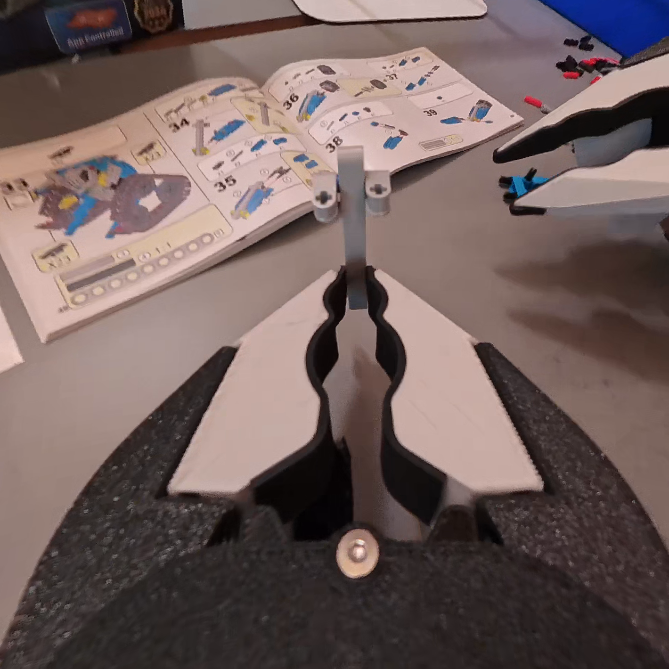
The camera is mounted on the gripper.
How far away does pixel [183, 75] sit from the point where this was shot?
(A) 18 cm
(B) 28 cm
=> (B)
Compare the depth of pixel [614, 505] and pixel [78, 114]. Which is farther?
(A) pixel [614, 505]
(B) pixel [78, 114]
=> (B)
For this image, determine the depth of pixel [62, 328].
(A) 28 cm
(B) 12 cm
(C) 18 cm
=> (C)
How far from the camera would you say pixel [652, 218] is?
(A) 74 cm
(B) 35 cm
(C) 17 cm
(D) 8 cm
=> (C)
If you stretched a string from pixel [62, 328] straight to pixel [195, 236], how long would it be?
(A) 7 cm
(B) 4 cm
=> (A)
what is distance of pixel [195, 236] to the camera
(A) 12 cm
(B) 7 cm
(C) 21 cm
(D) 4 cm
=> (C)
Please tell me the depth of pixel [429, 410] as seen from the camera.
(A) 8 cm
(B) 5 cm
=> (A)
